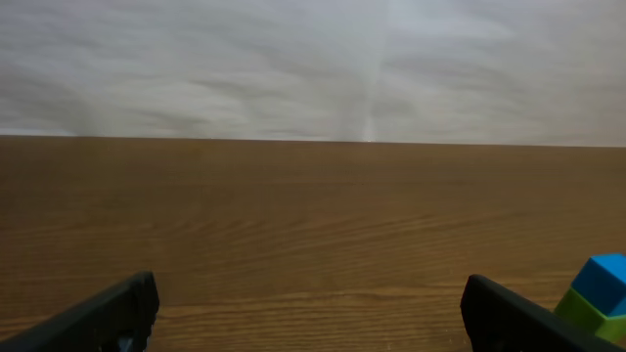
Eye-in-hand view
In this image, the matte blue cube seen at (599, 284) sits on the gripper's right.
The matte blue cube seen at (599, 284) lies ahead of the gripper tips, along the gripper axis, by 9.9 cm.
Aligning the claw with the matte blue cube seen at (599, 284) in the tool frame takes 19.1 cm right and 8.4 cm down.
